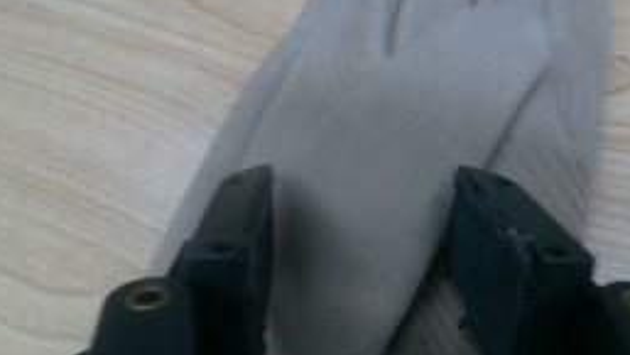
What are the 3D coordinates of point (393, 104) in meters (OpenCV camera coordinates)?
(0.017, -0.016, 0.116)

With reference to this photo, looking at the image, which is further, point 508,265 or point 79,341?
point 79,341

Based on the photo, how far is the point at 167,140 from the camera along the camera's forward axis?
14.0 centimetres

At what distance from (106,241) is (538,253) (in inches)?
3.87

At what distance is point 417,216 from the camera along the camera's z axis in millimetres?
98

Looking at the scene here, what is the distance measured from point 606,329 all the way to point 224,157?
0.082m

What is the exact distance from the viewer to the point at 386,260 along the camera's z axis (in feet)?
0.314

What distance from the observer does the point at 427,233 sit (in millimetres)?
97

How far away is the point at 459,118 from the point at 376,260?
0.116ft

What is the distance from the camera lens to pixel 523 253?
0.071 meters

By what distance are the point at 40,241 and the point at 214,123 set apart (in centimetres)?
5.2

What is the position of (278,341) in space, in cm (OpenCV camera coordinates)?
(-0.7, 2.9, 9.4)

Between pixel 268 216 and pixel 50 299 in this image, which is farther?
pixel 50 299

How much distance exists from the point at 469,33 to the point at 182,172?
0.253 ft

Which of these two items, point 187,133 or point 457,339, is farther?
point 187,133

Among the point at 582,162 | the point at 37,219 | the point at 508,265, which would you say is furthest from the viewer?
the point at 37,219

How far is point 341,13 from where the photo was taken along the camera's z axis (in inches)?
5.61

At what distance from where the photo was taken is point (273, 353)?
0.306ft

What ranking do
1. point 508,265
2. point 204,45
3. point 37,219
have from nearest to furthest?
point 508,265
point 37,219
point 204,45

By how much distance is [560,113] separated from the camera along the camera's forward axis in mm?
109

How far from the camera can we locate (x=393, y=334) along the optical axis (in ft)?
0.299

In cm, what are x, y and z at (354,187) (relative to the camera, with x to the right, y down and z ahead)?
(0.8, 0.2, 10.4)

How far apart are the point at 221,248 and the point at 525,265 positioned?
1.61 inches
